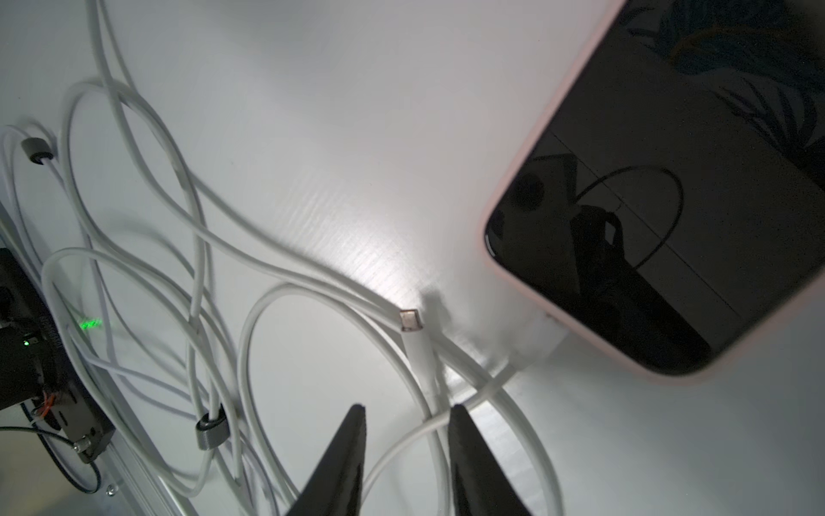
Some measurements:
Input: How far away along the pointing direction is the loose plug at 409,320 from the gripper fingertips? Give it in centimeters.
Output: 3.2 centimeters
